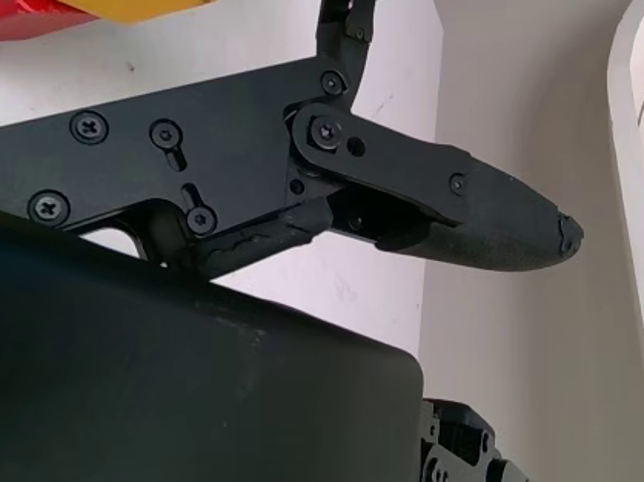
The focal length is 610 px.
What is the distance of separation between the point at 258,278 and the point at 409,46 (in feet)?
1.762

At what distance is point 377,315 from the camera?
0.671 metres

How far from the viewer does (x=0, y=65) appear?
244 mm

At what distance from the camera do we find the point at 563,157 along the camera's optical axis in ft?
3.105

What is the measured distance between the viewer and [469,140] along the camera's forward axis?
3.352ft

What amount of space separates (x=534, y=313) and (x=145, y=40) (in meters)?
0.696

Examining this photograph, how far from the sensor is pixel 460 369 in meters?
0.851

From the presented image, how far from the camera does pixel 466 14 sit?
1129mm

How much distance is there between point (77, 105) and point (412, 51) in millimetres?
667

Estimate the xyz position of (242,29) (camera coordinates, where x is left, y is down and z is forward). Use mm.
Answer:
(55, -146, 415)

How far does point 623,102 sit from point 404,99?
302 millimetres

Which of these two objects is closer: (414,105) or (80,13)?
(80,13)

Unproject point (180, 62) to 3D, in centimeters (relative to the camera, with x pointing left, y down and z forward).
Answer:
(8.1, -10.3, 35.0)

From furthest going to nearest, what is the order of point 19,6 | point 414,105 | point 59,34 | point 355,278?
1. point 414,105
2. point 355,278
3. point 59,34
4. point 19,6

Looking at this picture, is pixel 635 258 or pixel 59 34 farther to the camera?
pixel 635 258

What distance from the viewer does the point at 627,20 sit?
83.5 centimetres

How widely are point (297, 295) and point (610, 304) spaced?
0.532m

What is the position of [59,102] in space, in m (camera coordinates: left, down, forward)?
(0.114, -0.061, 0.270)

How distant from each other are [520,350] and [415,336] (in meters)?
0.156

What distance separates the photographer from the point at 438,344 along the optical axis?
87.6cm

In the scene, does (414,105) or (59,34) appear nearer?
(59,34)

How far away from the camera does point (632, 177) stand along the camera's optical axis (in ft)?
2.433

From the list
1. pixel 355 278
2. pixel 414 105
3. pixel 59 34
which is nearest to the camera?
pixel 59 34
